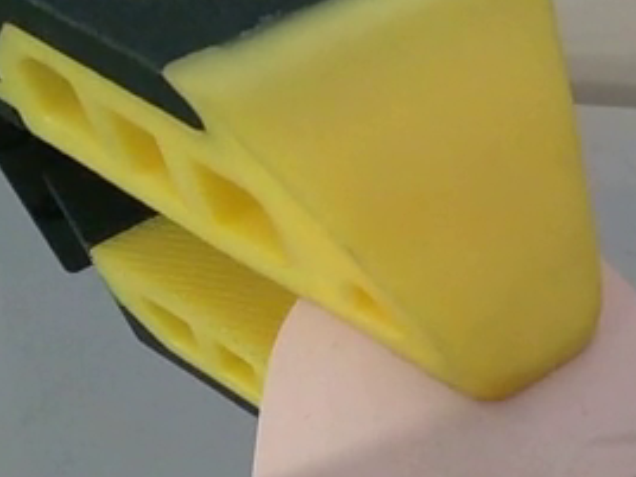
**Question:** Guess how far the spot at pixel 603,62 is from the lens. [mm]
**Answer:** around 793 millimetres

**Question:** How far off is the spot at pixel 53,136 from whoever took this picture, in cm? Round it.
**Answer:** around 10 centimetres

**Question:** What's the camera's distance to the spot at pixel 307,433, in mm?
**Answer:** around 83 millimetres

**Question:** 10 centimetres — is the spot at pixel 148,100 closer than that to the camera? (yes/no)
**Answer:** yes

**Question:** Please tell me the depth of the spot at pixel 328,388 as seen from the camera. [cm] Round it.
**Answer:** around 8 centimetres

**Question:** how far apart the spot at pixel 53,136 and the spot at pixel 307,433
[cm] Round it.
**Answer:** around 4 centimetres

